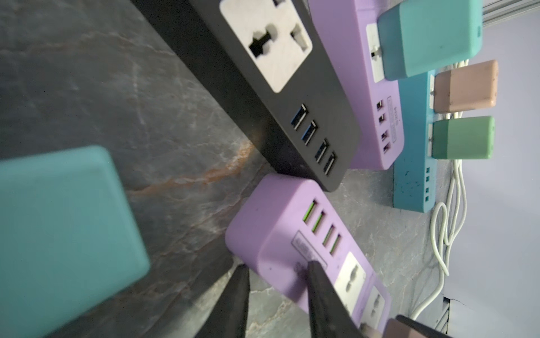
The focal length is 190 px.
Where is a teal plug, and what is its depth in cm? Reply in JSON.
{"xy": [430, 32], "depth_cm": 11.0}
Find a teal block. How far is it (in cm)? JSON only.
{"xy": [74, 255], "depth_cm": 4.8}
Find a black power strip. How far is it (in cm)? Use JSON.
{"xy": [295, 117], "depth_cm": 9.0}
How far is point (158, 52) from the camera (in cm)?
7.9
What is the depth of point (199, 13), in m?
0.060
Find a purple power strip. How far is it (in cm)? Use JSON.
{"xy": [287, 229], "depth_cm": 8.7}
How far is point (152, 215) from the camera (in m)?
0.080
